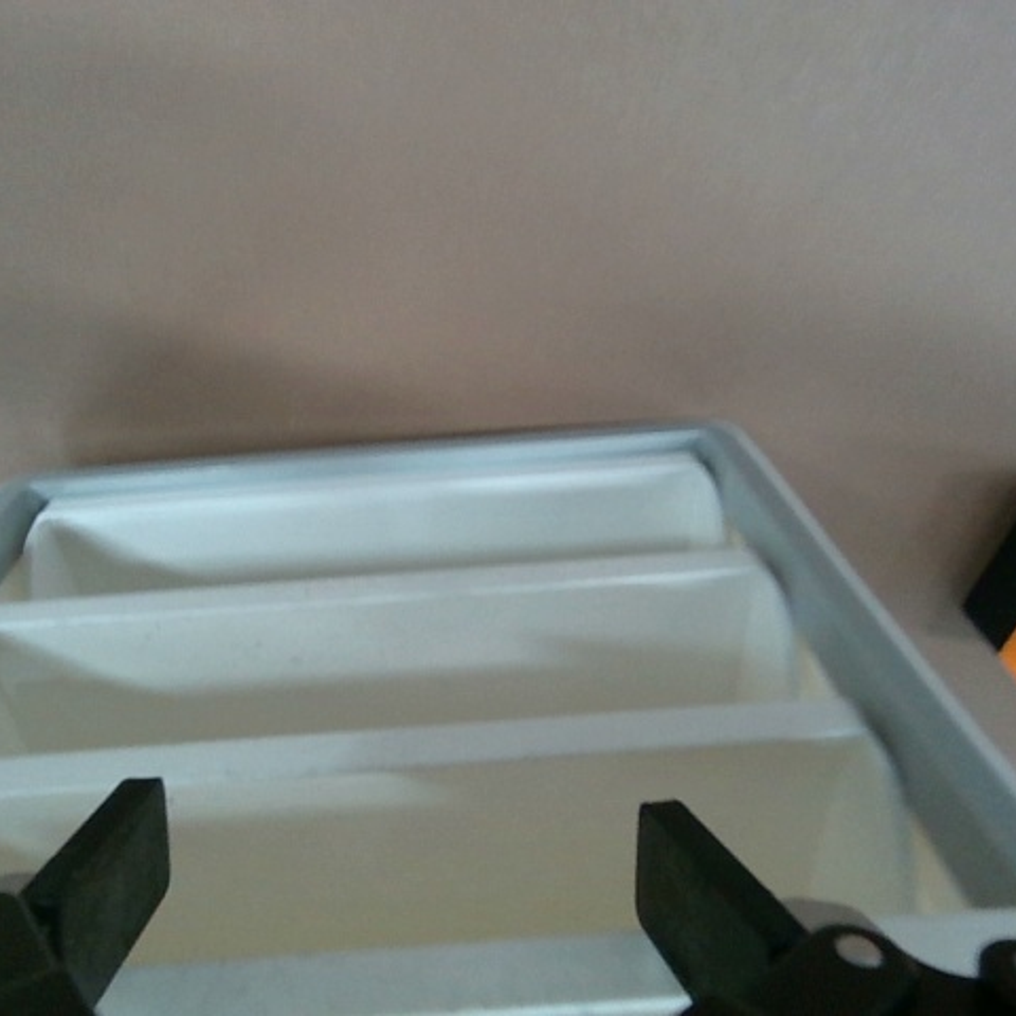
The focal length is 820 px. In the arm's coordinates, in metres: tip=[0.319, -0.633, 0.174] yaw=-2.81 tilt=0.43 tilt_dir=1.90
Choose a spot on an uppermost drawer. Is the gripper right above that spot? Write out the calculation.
Uppermost drawer: pixel (413, 978)
Going straight down, the gripper lands at: (429, 460)
Error right in the picture ≈ 0.002 m
Error up in the picture ≈ -0.008 m
Picture right, in the arm's axes = (cos(yaw), sin(yaw)) = (cos(-2.81), sin(-2.81)) = (-0.946, -0.326)
Picture up, in the arm's axes = (-sin(yaw), cos(yaw)) = (0.326, -0.946)
Move = error right × picture right + error up × picture up = 0.002 × (-0.946, -0.326) + (-0.008) × (0.326, -0.946) = (-0.005, 0.007) m
New position = tip + move = (0.319, -0.633) + (-0.005, 0.007) = (0.314, -0.626) m
Distance to move = √((-0.005)² + 0.007²) = 0.009 m
Lined up (within 0.02 m)? 0.009 < 0.02, so yes
